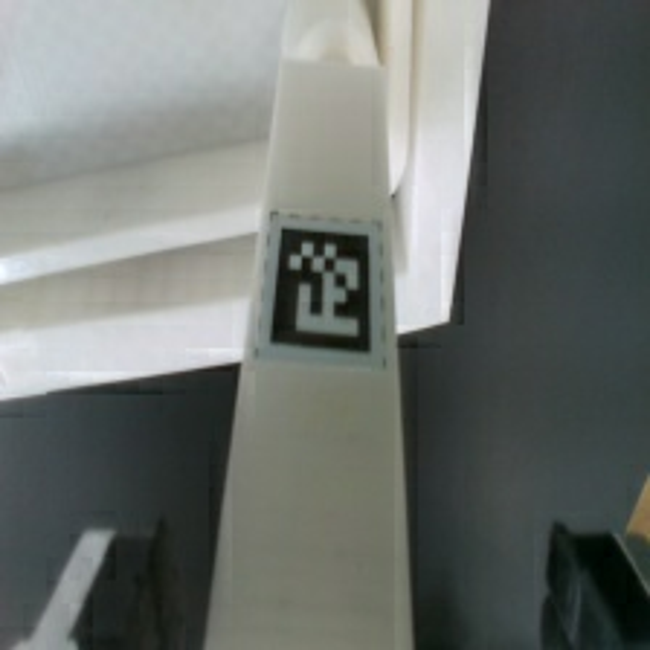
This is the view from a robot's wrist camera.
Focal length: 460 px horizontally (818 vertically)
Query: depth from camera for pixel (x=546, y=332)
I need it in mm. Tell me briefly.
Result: That's 253mm.
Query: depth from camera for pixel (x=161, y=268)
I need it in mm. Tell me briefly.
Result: That's 189mm.
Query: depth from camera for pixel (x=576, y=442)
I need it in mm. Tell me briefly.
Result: That's 296mm.
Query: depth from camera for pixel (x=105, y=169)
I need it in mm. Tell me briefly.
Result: That's 182mm.
